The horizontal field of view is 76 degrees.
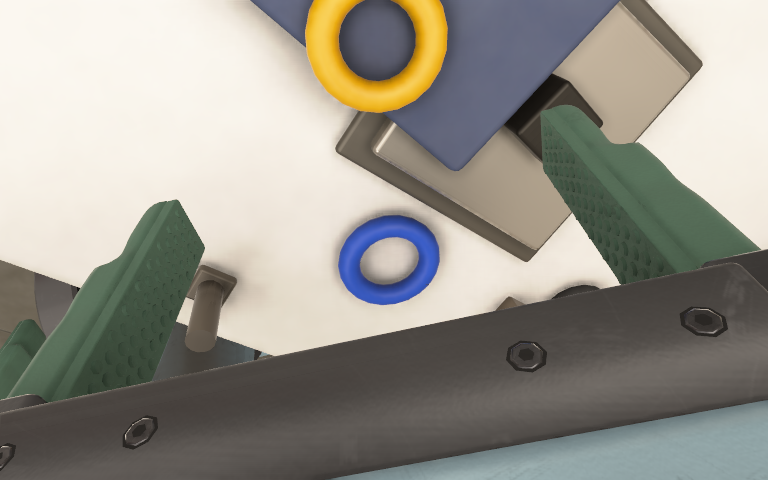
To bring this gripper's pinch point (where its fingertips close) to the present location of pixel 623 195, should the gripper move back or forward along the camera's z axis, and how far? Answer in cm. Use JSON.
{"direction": "back", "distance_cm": 5.1}

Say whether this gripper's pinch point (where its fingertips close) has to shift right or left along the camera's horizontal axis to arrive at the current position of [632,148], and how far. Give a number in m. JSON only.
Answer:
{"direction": "right", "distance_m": 0.064}

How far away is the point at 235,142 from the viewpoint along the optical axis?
0.301 m

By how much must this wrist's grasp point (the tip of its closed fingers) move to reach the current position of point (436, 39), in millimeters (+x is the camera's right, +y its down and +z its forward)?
(32, -79, 83)

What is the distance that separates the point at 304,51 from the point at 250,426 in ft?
0.850

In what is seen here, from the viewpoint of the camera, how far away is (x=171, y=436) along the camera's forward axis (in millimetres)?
62

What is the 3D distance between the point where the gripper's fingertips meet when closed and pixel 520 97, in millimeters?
156

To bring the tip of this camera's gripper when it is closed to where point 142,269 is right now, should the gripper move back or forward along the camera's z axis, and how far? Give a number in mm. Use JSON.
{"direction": "back", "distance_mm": 27}

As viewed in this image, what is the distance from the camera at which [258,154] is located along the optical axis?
12.10 inches

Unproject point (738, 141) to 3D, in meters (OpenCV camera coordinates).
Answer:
(0.268, -0.075, 0.371)

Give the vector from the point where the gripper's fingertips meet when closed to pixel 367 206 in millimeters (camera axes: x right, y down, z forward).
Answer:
(-4, -6, 189)

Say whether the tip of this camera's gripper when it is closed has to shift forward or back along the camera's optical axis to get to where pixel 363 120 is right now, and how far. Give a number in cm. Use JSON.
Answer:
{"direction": "forward", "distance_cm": 14.9}

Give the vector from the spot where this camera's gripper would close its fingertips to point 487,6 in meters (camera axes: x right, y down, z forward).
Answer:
(0.059, -0.099, 0.093)

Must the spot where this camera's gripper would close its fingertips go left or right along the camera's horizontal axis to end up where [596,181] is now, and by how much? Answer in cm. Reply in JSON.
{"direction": "right", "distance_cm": 5.4}

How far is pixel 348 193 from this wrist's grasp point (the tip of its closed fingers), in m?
0.182

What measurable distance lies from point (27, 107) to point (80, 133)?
0.028 m

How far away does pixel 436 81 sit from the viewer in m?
0.259

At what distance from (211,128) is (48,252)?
136 millimetres

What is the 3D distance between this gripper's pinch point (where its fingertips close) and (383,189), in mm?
185

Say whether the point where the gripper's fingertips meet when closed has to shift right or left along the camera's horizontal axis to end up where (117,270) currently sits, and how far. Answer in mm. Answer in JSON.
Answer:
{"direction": "left", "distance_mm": 59}
